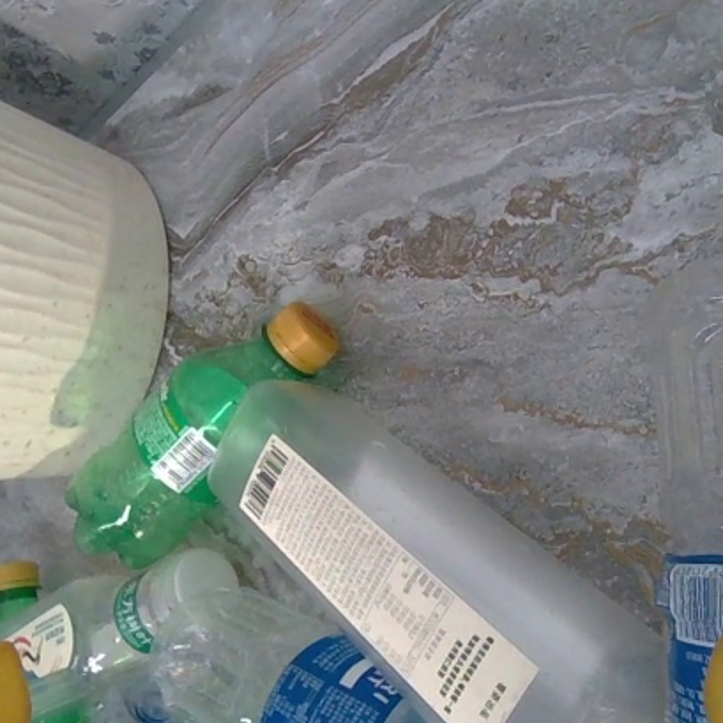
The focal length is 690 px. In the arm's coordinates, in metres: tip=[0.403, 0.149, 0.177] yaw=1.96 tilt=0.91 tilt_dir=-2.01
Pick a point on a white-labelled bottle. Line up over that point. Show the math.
White-labelled bottle: at (85, 635)
Where the gripper would land: (653, 602)
Error right in the image: about -0.270 m
Error up in the image: about -0.026 m
Image right, in the arm's axes = (cos(yaw), sin(yaw)) = (cos(1.96), sin(1.96)) = (-0.379, 0.925)
Image up, in the arm's axes = (-sin(yaw), cos(yaw)) = (-0.925, -0.379)
Move = error right * image right + error up * image up = -0.270 * (-0.379, 0.925) + (-0.026) * (-0.925, -0.379) = (0.126, -0.240) m
New position = tip + move = (0.403, 0.149) + (0.126, -0.240) = (0.529, -0.091) m
Distance to move = sqrt(0.126^2 + (-0.240)^2) = 0.271 m
Lined up to begin with (within 0.02 m)? 0.271 >= 0.02, so no
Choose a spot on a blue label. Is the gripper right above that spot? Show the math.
Blue label: at (329, 706)
Where the gripper would land: (653, 602)
Error right in the image: about -0.105 m
Error up in the image: about -0.037 m
Image right, in the arm's axes = (cos(yaw), sin(yaw)) = (cos(1.96), sin(1.96)) = (-0.379, 0.925)
Image up, in the arm's axes = (-sin(yaw), cos(yaw)) = (-0.925, -0.379)
Move = error right * image right + error up * image up = -0.105 * (-0.379, 0.925) + (-0.037) * (-0.925, -0.379) = (0.074, -0.083) m
New position = tip + move = (0.403, 0.149) + (0.074, -0.083) = (0.477, 0.066) m
Distance to move = sqrt(0.074^2 + (-0.083)^2) = 0.111 m
Lined up (within 0.02 m)? 0.111 >= 0.02, so no
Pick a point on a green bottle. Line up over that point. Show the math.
Green bottle: at (136, 497)
Where the gripper would land: (653, 602)
Error right in the image: about -0.227 m
Error up in the image: about 0.038 m
Image right, in the arm's axes = (cos(yaw), sin(yaw)) = (cos(1.96), sin(1.96)) = (-0.379, 0.925)
Image up, in the arm's axes = (-sin(yaw), cos(yaw)) = (-0.925, -0.379)
Move = error right * image right + error up * image up = -0.227 * (-0.379, 0.925) + 0.038 * (-0.925, -0.379) = (0.051, -0.224) m
New position = tip + move = (0.403, 0.149) + (0.051, -0.224) = (0.454, -0.075) m
Distance to move = sqrt(0.051^2 + (-0.224)^2) = 0.230 m
Lined up to begin with (within 0.02 m)? 0.230 >= 0.02, so no
